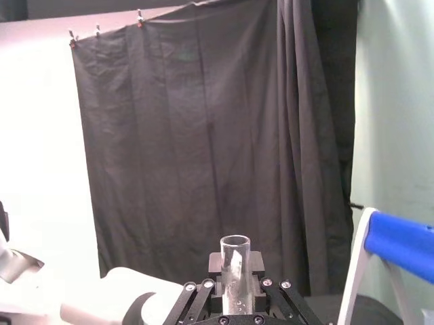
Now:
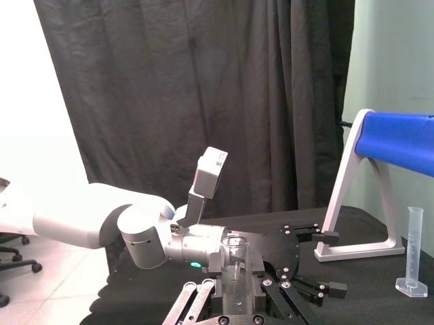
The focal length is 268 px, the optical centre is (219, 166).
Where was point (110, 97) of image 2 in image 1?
[131, 170]
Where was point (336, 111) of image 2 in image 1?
[343, 193]
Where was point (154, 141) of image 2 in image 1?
[168, 213]
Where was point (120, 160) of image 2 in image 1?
[133, 230]
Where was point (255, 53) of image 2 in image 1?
[267, 139]
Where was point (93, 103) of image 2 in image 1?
[115, 175]
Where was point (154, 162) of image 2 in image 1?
[166, 234]
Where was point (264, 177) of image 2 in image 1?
[275, 256]
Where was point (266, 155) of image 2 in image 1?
[277, 233]
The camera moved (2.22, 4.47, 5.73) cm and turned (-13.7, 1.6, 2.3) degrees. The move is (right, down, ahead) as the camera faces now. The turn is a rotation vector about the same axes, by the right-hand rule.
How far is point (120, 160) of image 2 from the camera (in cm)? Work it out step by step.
Same point in image 1: (133, 230)
Lens distortion: small
With the camera's turn undone = (133, 230) rotated by (13.7, -1.6, -2.3) degrees = (129, 168)
Disparity in x = 129 - 120 = 9 px, too small to triangulate
Depth ≈ 130.5 cm
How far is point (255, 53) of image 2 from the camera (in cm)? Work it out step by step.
Same point in image 1: (267, 139)
Lens distortion: small
With the camera's turn undone = (267, 139) rotated by (13.7, -1.6, -2.3) degrees = (259, 70)
Disparity in y = 70 - 53 = 17 px
Pixels from centre = 70 - 166 = -96 px
Depth = (focal length * move down - pixels from centre * move ahead) / disparity = (268 * 4.47 - (-96) * 5.73) / 17 = (1197.96 - (-550.08)) / 17 = 1748.04 / 17 = 102.8 cm
